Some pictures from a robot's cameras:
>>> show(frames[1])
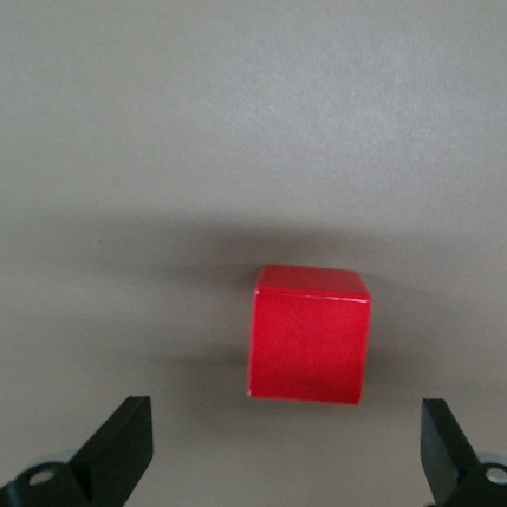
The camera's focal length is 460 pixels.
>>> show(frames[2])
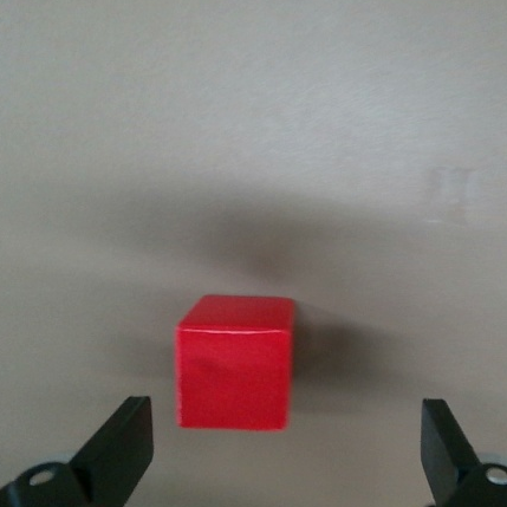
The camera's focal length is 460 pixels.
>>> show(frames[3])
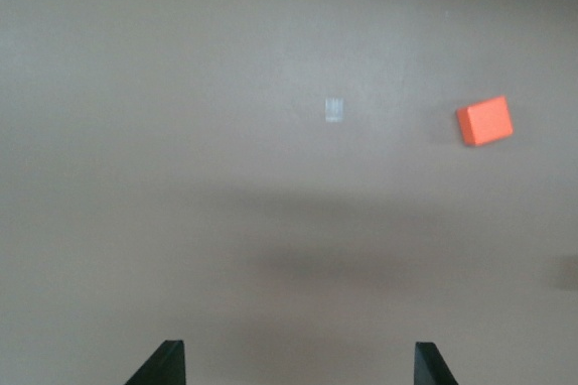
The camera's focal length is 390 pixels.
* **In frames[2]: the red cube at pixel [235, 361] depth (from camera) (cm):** 18.1
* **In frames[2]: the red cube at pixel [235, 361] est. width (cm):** 4.6
